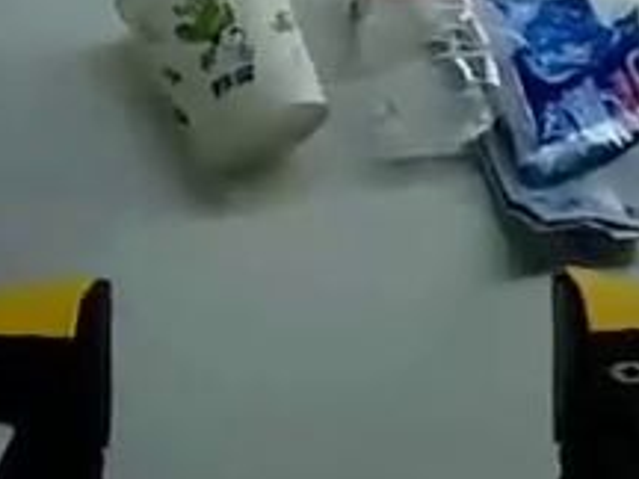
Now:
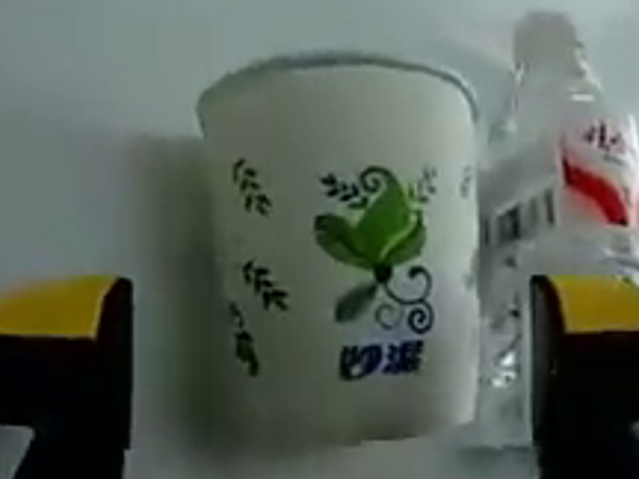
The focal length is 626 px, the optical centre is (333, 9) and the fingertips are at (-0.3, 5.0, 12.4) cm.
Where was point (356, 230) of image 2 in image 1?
[196, 25]
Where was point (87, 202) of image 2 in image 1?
[69, 100]
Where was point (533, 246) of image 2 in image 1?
[374, 20]
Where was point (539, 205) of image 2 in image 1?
out of view
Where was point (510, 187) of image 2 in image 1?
out of view
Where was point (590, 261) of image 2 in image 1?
[428, 22]
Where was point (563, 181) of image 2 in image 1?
out of view
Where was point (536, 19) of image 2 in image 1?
out of view
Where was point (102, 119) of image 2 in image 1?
[65, 47]
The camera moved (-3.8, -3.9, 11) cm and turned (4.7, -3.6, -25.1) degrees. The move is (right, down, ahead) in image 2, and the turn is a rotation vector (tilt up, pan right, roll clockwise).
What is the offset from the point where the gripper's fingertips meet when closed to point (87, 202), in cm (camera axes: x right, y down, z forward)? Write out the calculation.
Match in image 1: (69, 100)
Lens distortion: too large to triangulate
Depth by eye ≈ 14.3 cm
Right of the camera ≈ -6.2 cm
Down from the camera ≈ 4.8 cm
Offset = (right, down, depth) − fingertips = (-6.2, 4.8, 14.3) − (-0.3, 5.0, 12.4) = (-5.9, -0.2, 1.9) cm
Between the fingers? no
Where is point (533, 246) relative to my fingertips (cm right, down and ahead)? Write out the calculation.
Match in image 1: (374, 20)
Lens distortion: too large to triangulate
Depth by eye ≈ 18.3 cm
Right of the camera ≈ 6.4 cm
Down from the camera ≈ 7.6 cm
Offset = (right, down, depth) − fingertips = (6.4, 7.6, 18.3) − (-0.3, 5.0, 12.4) = (6.7, 2.6, 5.9) cm
Between the fingers? no
